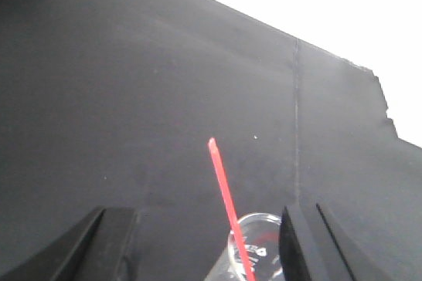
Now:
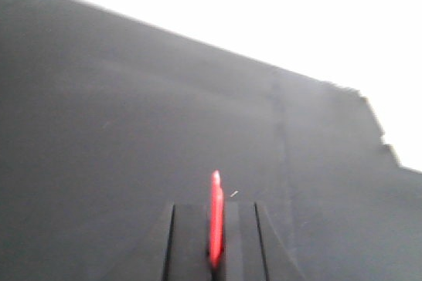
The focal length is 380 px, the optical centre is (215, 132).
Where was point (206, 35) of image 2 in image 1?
[239, 4]
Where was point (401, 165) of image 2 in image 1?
[398, 137]
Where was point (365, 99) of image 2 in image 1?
[376, 78]
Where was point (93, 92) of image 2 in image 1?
[144, 43]
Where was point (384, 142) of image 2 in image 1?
[386, 116]
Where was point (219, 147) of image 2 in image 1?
[244, 101]
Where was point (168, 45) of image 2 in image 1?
[205, 9]
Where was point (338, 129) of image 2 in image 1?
[348, 100]
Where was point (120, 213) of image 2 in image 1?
[167, 138]
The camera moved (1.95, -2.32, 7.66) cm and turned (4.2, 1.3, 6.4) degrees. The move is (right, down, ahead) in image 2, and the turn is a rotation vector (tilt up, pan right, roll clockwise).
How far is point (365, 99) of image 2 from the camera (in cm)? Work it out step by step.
In image 1: (376, 78)
Lens distortion: small
Corrected for the turn = (376, 78) rotated by (-4.2, -1.3, -6.4) degrees = (359, 90)
Shift in y = 90 - 99 = -9 px, too small to triangulate
Depth by eye ≈ 62.6 cm
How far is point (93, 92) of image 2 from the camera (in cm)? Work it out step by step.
In image 1: (144, 43)
Lens distortion: small
Corrected for the turn = (144, 43) rotated by (-4.2, -1.3, -6.4) degrees = (128, 80)
Shift in x = 128 - 93 = 35 px
Pixels from centre = 128 - 215 = -87 px
Depth = (focal length · move right - pixels from centre · move ahead) / shift = (380 · 1.95 - (-87) · 7.66) / 35 = (741 - (-666.42)) / 35 = 1407.42 / 35 = 40.2 cm
